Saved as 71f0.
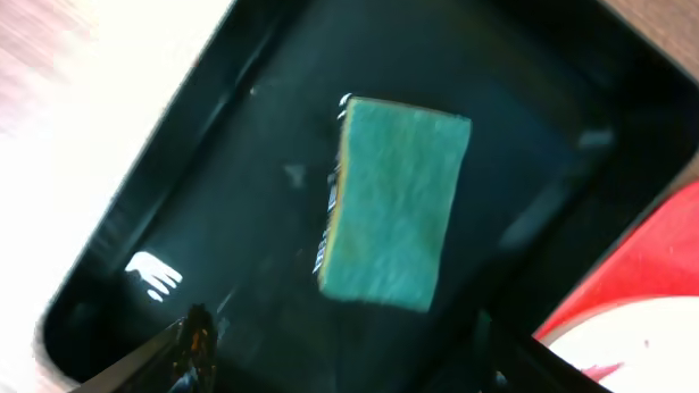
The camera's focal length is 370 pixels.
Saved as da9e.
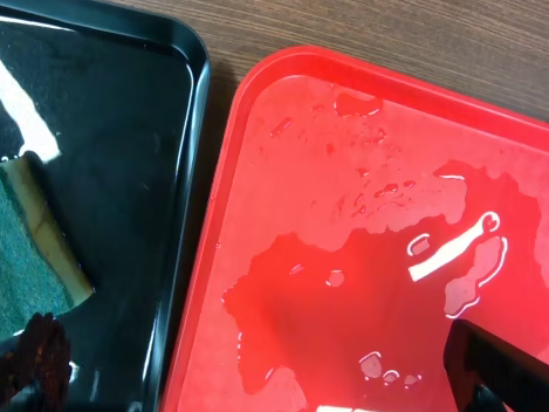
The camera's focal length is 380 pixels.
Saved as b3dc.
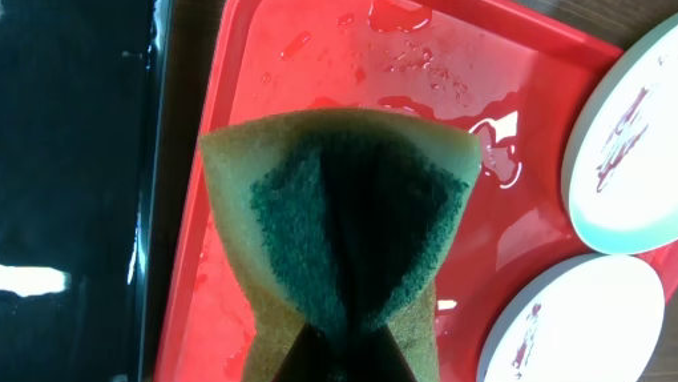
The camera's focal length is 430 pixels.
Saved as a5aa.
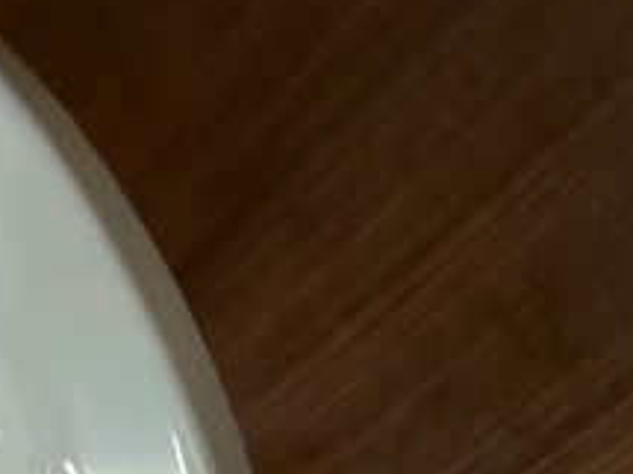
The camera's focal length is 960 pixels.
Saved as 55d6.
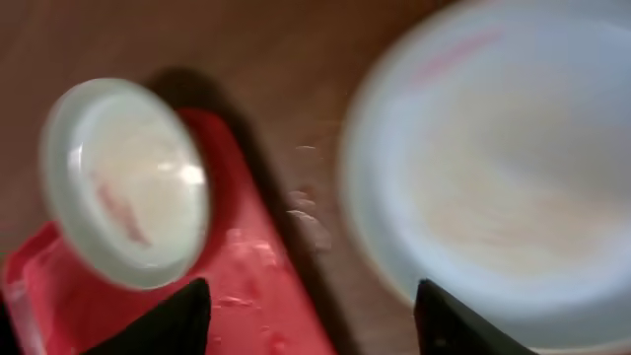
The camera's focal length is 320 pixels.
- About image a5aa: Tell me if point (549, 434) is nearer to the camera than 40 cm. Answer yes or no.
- Yes.
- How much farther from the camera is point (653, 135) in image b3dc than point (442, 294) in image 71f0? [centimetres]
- 8.1 cm.
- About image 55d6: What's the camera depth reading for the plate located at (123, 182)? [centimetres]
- 29.4 cm.
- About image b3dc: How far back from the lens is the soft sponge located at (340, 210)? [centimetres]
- 8.3 cm.
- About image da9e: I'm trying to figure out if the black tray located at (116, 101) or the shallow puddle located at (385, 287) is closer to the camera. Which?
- The black tray.
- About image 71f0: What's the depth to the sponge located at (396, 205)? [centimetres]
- 16.2 cm.
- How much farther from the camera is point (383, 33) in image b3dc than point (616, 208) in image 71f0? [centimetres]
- 4.9 cm.
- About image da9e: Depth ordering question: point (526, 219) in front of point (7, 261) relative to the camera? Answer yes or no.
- No.
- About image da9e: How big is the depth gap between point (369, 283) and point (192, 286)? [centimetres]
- 4.0 cm.
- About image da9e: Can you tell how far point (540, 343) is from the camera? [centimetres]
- 32.2 cm.
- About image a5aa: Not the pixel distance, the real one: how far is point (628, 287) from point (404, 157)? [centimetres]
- 4.5 cm.
